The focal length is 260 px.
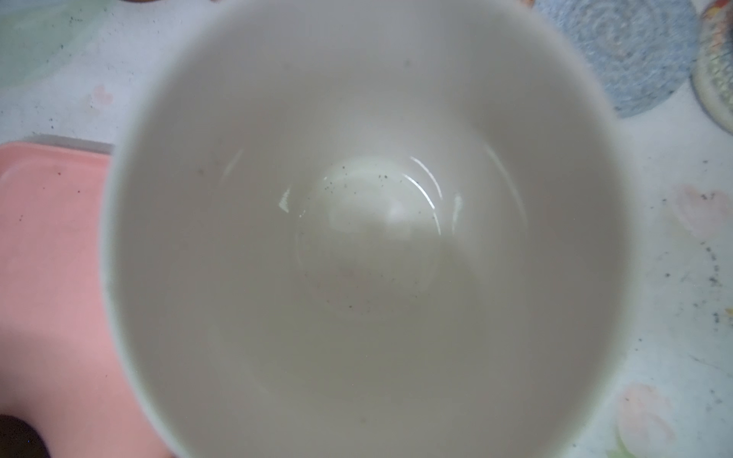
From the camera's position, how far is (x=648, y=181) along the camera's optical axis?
166mm

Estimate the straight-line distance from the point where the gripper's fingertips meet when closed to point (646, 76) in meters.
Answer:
0.246

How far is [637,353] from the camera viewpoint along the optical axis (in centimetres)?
16.1

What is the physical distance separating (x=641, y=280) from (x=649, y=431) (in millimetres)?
87

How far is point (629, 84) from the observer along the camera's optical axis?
6.43 inches

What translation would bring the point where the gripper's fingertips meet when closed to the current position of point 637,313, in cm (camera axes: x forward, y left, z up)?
(6.8, -17.8, 0.9)

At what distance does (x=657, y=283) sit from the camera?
163 mm

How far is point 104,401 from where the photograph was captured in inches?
6.71

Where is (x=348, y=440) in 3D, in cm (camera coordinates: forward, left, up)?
(6.4, 0.3, -4.6)

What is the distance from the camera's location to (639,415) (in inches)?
6.27

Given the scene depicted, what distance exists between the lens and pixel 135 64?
18.5 cm

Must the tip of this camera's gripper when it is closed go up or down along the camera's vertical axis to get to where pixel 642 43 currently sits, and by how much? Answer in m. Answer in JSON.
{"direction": "up", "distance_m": 0.169}

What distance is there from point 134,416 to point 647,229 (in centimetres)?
35.3

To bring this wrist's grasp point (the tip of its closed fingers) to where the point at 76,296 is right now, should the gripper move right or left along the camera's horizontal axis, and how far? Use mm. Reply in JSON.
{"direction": "left", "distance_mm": 192}

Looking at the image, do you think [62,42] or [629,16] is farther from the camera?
[62,42]

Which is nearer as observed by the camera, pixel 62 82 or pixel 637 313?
pixel 637 313

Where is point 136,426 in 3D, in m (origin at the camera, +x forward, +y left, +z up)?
(0.169, 0.147, -0.113)

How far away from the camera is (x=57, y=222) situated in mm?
178

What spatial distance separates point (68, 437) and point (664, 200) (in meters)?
0.418

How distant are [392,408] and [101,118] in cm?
25.9

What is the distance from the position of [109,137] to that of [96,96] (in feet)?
0.101

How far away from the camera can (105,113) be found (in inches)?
7.25

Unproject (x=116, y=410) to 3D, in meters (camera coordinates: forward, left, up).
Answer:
(0.170, 0.161, -0.104)
